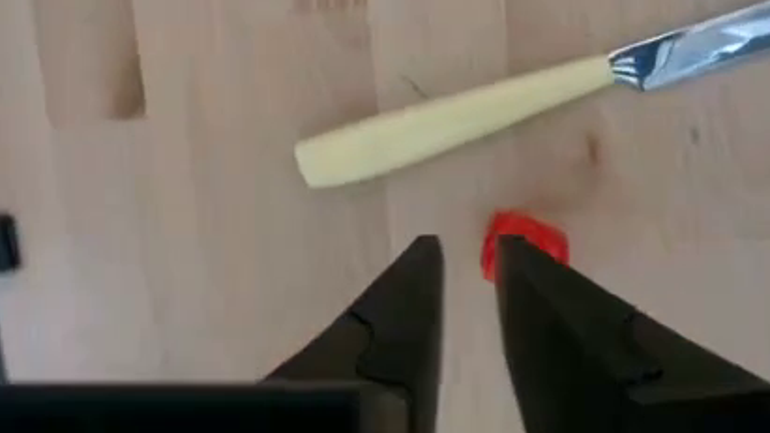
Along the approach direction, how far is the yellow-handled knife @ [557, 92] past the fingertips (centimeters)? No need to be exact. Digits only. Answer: 10
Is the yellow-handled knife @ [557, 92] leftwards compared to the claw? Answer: nope
